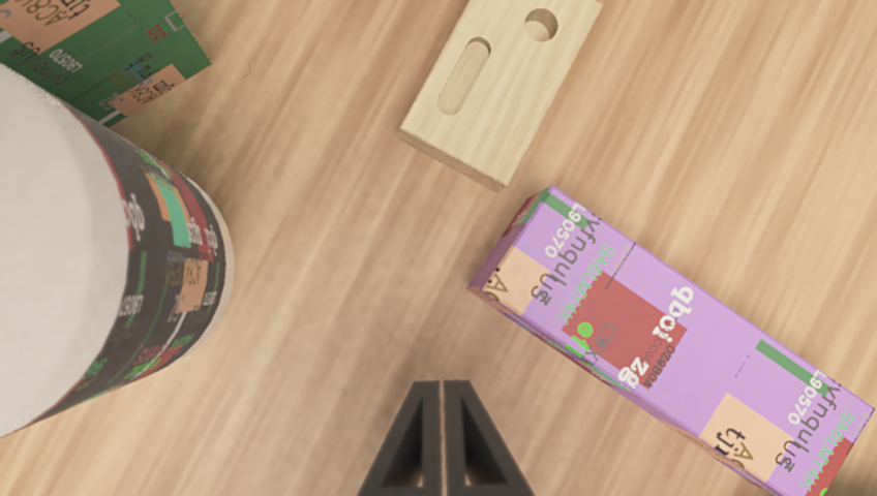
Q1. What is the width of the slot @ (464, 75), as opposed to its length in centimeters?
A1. 0.7

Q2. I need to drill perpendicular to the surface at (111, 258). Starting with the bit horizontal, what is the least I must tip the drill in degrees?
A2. 0

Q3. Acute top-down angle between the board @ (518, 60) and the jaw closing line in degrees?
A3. 60

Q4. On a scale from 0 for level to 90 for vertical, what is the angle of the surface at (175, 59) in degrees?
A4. 90

